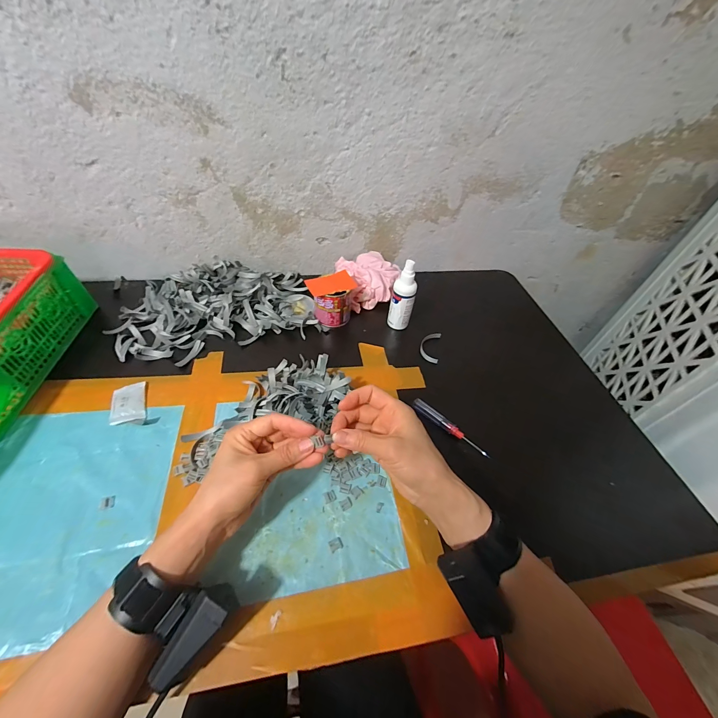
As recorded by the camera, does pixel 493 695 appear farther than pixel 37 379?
Yes

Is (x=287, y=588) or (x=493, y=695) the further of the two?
(x=493, y=695)

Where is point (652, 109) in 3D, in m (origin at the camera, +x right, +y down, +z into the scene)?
(0.509, -0.432, 0.535)

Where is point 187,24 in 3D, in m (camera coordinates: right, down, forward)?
(-0.211, -0.410, 0.378)

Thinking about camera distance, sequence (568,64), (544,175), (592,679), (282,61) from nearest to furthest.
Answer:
(592,679) < (282,61) < (568,64) < (544,175)

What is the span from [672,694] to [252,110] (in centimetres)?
107.6

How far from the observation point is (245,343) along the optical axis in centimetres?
51.9

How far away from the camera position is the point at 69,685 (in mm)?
214

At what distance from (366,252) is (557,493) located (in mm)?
615

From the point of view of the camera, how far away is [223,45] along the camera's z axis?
39.8 cm

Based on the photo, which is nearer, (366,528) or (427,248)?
(366,528)

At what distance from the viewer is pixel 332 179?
1.765 ft

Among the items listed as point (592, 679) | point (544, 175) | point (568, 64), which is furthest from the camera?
point (544, 175)

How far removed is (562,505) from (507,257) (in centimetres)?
53.5

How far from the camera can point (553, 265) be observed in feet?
2.51

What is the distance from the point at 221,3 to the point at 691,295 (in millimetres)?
881

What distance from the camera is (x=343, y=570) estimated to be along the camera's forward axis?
321 mm

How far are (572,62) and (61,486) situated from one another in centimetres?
88.8

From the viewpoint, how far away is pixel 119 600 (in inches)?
9.31

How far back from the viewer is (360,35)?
411 mm

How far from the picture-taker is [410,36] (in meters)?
0.42

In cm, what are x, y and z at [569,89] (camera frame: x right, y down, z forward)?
(33.0, -42.3, 48.3)

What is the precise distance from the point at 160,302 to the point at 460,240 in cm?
59.9
